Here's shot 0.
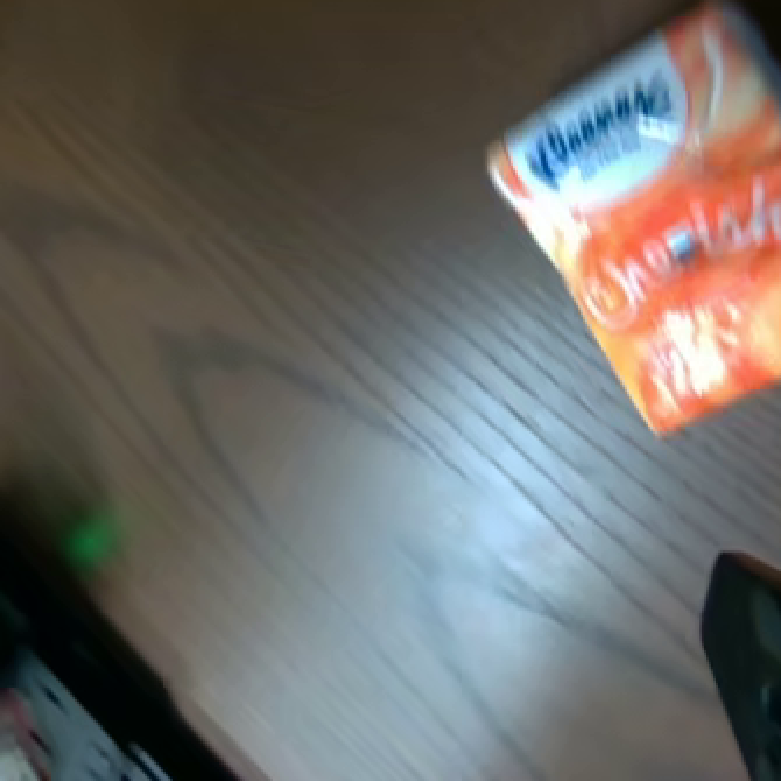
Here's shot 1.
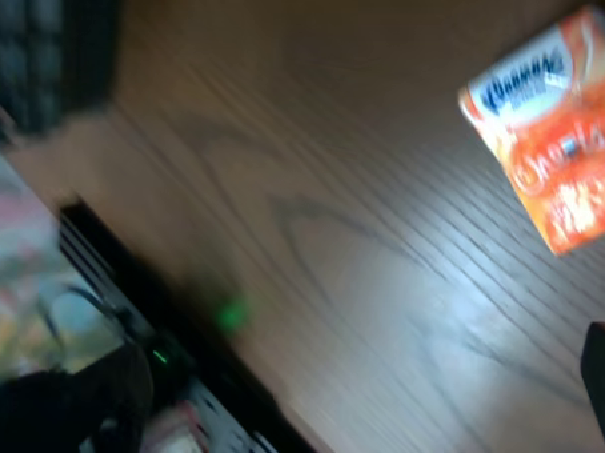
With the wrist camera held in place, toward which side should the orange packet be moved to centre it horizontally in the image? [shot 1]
left
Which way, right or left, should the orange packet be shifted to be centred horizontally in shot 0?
left
